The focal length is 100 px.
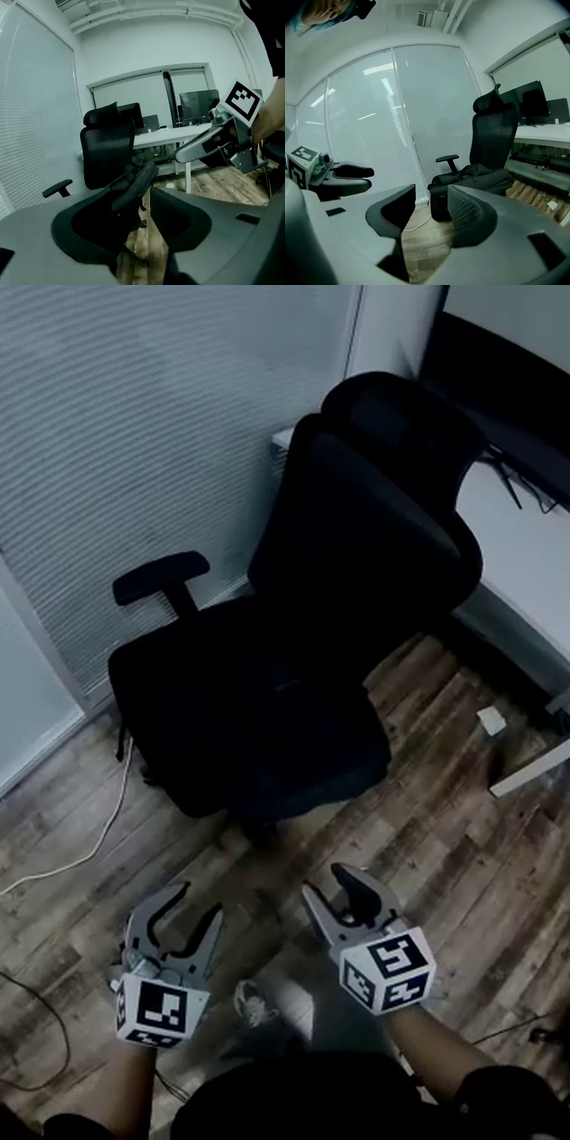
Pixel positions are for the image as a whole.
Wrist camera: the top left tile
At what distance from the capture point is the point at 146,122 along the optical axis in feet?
5.357

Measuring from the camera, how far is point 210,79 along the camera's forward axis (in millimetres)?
1622

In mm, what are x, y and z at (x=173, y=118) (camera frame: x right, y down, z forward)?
(606, -456, 1903)

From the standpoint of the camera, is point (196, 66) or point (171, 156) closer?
point (196, 66)

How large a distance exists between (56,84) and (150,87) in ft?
4.940

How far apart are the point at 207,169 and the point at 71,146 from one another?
2.200 metres

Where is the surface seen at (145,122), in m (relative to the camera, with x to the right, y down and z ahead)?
(0.051, -0.322, 1.628)

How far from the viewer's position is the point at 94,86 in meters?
1.697

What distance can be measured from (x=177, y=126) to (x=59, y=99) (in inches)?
76.24

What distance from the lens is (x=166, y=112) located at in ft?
6.046

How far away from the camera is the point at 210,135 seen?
0.540ft

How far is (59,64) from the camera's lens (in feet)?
2.911

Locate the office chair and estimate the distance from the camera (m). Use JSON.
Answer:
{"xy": [107, 155], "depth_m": 0.776}

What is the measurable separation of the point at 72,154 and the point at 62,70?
117.0 cm

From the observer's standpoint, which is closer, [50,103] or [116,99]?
[50,103]

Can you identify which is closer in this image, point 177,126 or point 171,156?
point 177,126

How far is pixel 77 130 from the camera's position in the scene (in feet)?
4.090

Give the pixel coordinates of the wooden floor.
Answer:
[138, 247]

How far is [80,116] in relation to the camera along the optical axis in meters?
1.370
